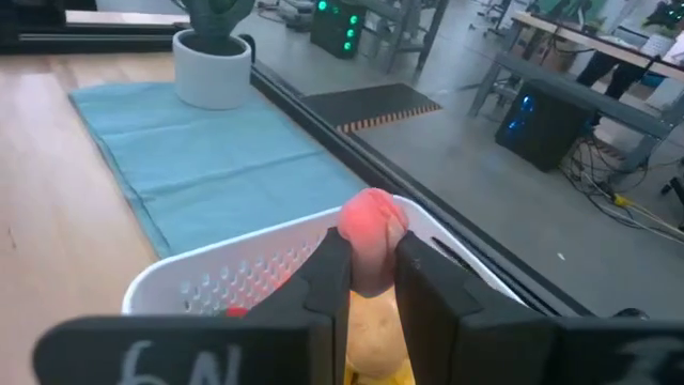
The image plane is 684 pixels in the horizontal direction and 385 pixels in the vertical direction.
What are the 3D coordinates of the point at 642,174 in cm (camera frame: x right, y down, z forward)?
(234.1, -12.0, 266.7)

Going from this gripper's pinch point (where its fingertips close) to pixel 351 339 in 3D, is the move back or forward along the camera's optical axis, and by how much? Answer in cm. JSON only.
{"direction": "forward", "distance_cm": 8.5}

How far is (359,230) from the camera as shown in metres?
0.103

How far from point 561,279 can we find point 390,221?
6.105ft

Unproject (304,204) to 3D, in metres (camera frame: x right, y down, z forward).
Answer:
(-0.038, 0.015, 0.366)

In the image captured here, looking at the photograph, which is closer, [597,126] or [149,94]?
[149,94]

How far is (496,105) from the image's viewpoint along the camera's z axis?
3139mm

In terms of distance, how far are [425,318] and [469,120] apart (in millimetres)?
3039

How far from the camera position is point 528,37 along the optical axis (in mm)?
2666

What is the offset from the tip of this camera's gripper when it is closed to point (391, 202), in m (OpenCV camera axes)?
(0.006, -0.015, 0.003)

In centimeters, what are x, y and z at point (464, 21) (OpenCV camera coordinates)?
(128.4, -174.3, 358.0)

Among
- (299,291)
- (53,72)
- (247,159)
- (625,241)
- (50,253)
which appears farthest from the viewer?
(625,241)

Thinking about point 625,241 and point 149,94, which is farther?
point 625,241

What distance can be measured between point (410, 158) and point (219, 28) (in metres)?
1.819

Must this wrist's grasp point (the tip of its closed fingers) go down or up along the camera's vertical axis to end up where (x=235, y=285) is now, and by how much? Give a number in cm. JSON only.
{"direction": "down", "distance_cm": 4.0}

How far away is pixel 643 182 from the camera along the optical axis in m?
2.612

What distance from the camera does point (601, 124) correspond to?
100.41 inches

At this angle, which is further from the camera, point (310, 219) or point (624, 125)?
point (624, 125)

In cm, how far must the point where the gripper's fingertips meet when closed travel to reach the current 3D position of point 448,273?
3.8

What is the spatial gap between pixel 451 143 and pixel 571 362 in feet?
8.390

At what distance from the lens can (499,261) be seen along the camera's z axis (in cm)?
35.0

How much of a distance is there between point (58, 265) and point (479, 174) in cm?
223.5

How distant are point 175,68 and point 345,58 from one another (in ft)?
10.159

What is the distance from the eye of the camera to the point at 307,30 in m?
3.557

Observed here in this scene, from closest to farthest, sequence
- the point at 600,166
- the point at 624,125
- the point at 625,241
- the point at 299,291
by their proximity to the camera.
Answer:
1. the point at 299,291
2. the point at 625,241
3. the point at 624,125
4. the point at 600,166

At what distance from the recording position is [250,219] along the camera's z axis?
1.088 ft

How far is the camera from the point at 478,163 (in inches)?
91.67
